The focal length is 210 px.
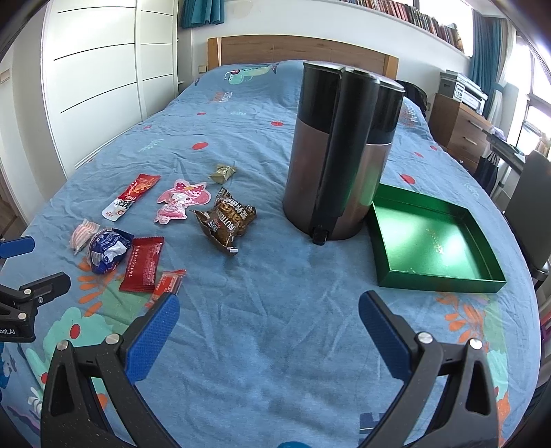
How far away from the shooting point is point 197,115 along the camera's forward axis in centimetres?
75.5

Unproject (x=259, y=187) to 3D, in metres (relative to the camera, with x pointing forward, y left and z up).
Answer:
(0.377, 0.017, 0.079)

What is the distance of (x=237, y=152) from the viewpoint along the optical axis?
46.8cm

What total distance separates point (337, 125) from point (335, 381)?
236 mm

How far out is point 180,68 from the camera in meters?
1.382

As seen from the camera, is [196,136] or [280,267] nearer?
[280,267]

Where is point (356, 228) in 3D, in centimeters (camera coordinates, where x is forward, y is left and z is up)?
(30.6, -13.3, 0.3)

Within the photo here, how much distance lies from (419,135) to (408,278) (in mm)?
1009

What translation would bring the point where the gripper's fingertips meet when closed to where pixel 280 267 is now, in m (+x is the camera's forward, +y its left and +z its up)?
(0.130, -0.013, -0.009)

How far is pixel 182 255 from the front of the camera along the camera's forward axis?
269mm

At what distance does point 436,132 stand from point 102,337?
220.0cm

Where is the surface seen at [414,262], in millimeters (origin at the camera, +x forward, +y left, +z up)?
(269, -223, -48)

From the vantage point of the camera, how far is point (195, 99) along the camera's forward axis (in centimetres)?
102.1

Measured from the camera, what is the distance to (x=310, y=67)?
0.593ft

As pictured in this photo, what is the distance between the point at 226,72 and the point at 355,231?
4.591ft

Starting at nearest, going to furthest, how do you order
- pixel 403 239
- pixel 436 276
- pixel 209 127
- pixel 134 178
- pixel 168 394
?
1. pixel 168 394
2. pixel 436 276
3. pixel 403 239
4. pixel 134 178
5. pixel 209 127

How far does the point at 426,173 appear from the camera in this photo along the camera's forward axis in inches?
19.43

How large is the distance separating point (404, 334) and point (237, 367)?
166 mm

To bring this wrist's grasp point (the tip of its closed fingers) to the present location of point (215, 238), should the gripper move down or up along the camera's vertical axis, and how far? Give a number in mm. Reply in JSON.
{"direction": "up", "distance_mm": 26}

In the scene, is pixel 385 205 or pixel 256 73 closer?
pixel 385 205

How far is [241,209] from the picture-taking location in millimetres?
284

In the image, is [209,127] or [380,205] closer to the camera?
[380,205]

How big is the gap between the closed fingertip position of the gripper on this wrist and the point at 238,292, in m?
0.115

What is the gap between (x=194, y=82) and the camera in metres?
1.109

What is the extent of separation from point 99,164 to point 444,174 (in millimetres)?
1124

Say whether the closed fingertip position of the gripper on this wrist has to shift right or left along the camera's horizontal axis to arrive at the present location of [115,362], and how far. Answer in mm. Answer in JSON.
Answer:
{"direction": "left", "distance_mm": 56}

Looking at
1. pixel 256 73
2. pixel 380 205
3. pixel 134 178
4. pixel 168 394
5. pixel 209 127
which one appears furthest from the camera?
pixel 256 73
